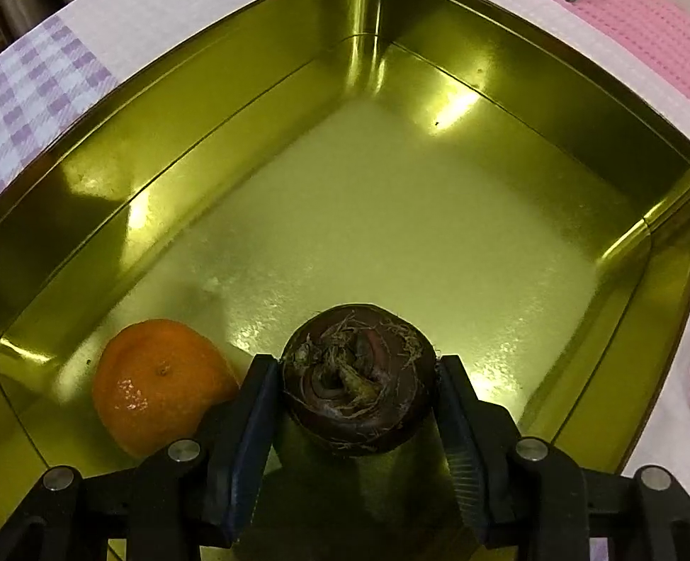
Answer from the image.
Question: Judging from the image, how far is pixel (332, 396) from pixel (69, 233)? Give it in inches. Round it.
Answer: About 4 in, straight-line.

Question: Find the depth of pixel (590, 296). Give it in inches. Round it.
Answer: That's 6 in.

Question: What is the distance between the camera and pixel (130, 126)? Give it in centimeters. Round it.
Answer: 13 cm.

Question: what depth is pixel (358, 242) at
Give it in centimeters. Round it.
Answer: It's roughly 15 cm from the lens.

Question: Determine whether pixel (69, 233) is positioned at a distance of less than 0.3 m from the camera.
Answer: Yes.

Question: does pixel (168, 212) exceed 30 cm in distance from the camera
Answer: No.

